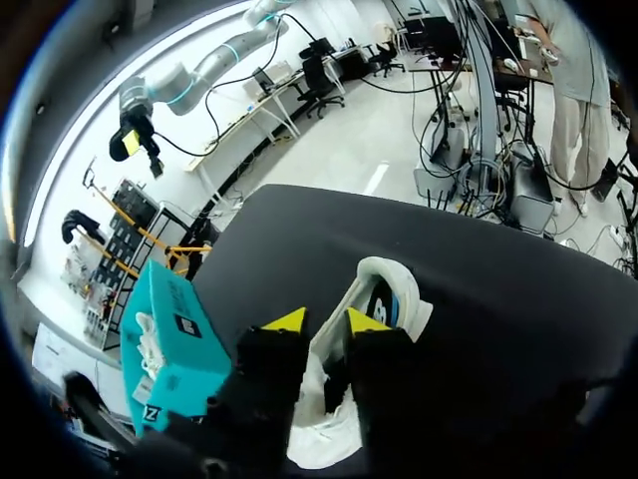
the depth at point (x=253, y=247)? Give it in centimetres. 47.5
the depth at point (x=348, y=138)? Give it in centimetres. 211.2
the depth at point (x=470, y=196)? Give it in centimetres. 89.2
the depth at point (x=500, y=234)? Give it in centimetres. 22.8
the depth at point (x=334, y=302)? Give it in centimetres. 30.3
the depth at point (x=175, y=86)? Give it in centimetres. 33.6
